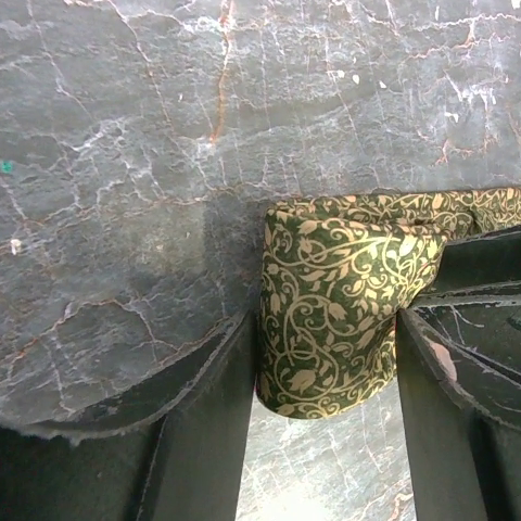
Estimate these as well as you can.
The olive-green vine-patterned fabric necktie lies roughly 1.4 in from the fingertips.
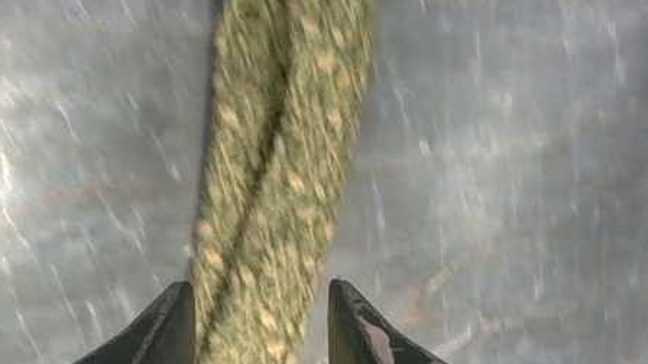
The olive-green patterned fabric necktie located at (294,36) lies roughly 4.3 in from the fingertips.
